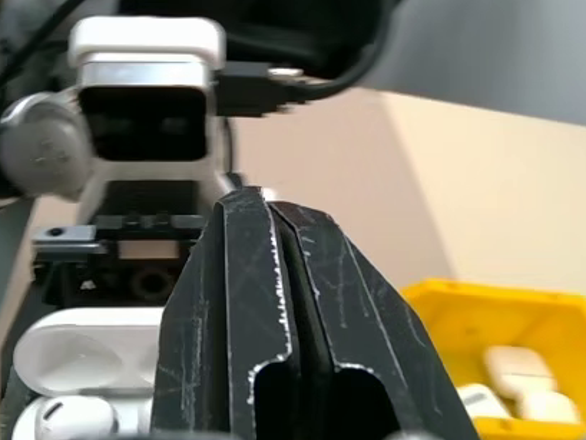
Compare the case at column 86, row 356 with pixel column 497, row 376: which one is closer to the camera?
The case at column 86, row 356.
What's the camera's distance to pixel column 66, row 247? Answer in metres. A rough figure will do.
0.17 metres.
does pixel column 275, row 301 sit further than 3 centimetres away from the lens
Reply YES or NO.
YES.
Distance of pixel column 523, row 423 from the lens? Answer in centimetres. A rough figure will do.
38 centimetres.
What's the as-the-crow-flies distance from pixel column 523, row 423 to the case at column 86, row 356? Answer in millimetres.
325 millimetres.
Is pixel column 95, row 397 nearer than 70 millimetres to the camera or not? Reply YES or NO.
NO.
